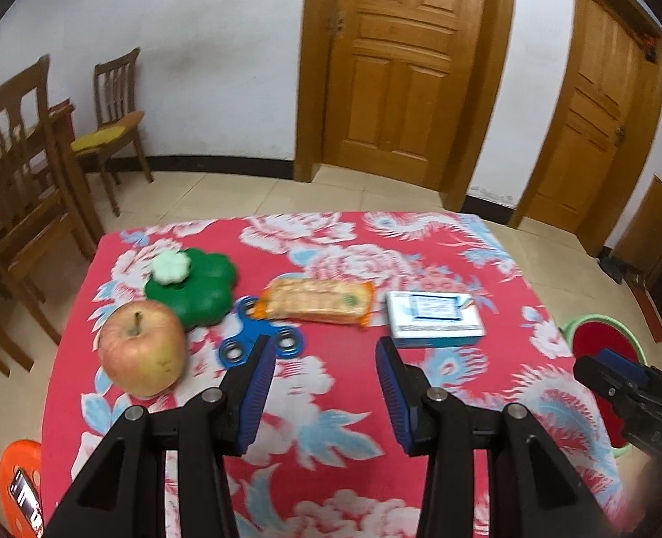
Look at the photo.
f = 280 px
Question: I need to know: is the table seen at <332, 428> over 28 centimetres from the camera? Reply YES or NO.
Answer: NO

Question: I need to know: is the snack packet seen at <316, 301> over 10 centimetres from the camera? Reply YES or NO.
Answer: YES

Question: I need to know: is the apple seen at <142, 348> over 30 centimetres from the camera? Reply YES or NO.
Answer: NO

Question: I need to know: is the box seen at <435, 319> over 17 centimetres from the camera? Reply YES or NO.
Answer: YES

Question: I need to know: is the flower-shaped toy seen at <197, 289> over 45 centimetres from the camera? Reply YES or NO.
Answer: NO

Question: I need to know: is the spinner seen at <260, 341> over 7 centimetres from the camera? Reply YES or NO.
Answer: YES

